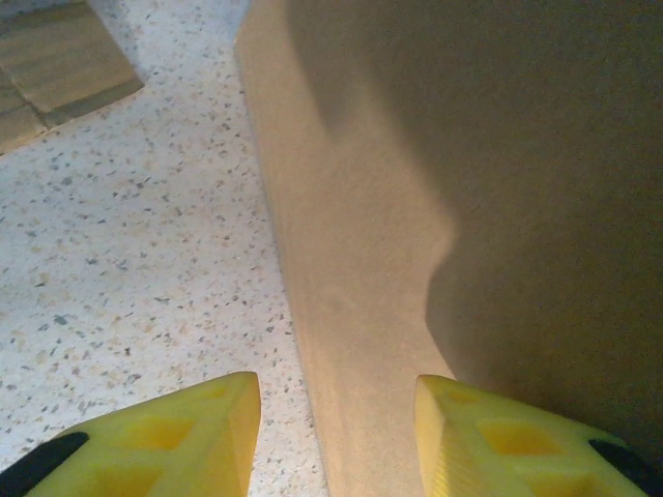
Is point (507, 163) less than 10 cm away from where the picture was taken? yes
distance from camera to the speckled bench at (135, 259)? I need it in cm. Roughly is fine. 18 cm
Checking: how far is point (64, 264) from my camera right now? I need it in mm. 165 mm
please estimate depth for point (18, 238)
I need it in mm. 156 mm
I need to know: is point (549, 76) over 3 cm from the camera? yes
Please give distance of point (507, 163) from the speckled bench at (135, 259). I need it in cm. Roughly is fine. 16 cm
